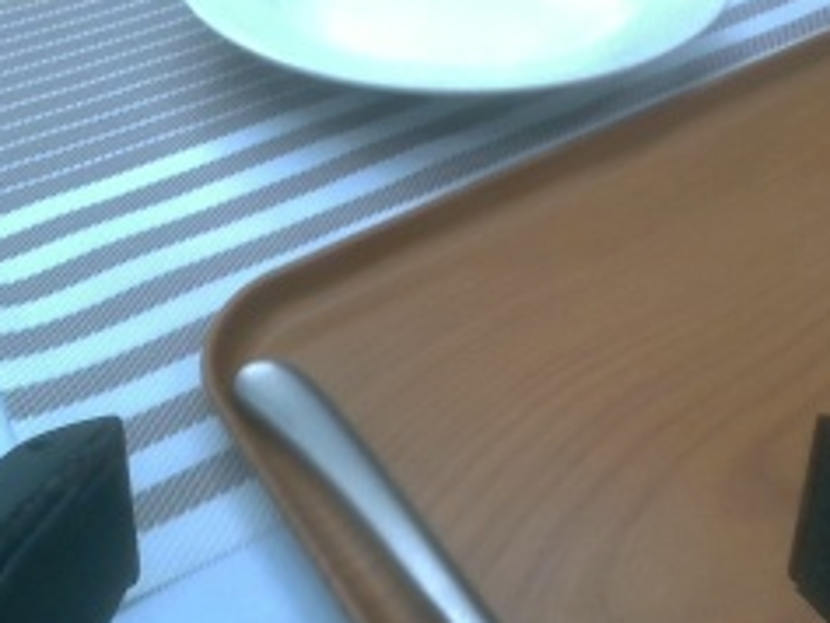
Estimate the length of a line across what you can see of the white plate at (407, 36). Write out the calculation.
True size ≈ 15.3 cm
Edges: (225, 36), (691, 36)
Size in the image = 691 - 225 = 466 px
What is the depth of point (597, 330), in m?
0.21
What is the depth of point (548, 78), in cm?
23.2
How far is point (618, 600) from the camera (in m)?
0.17
